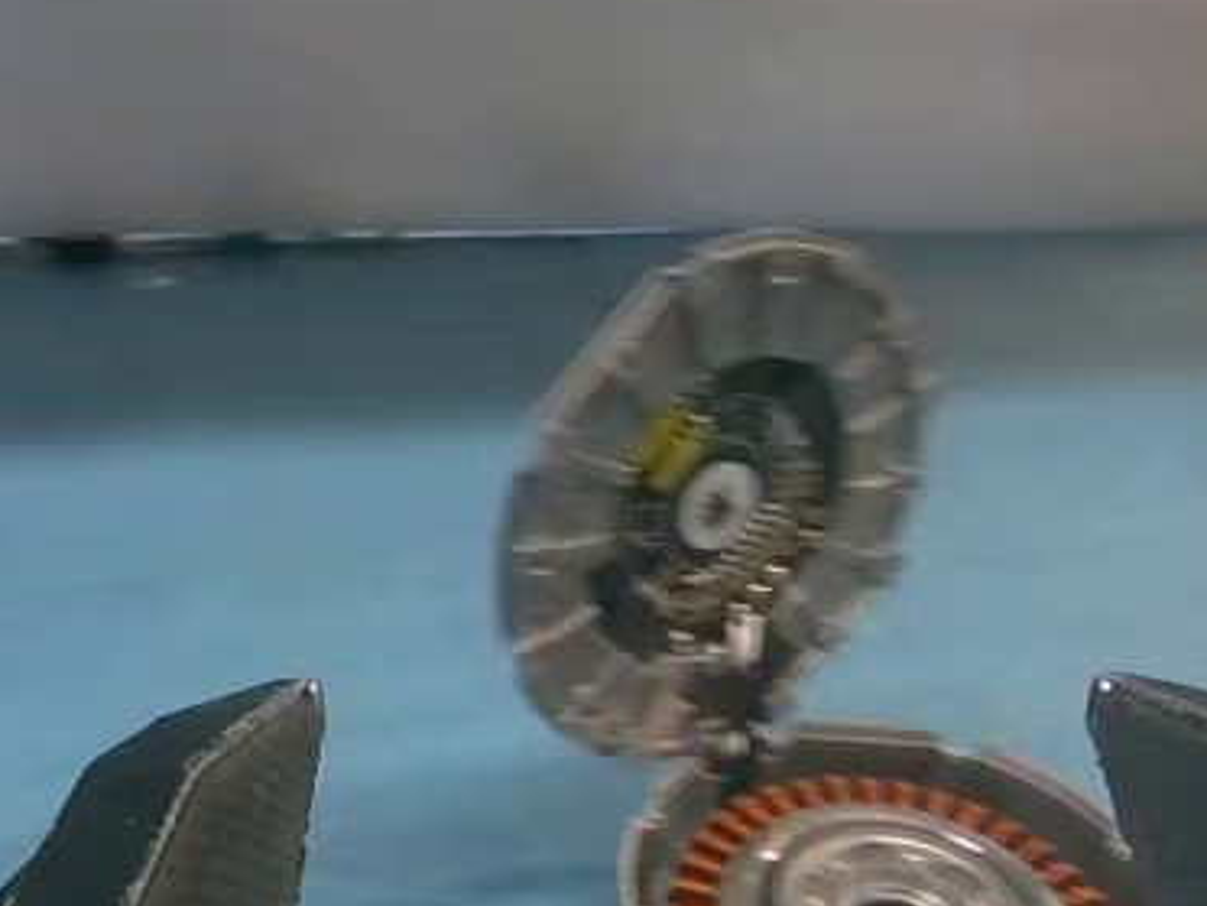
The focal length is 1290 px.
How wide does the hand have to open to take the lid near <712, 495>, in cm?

9.4 centimeters

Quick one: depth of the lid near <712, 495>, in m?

0.222 meters

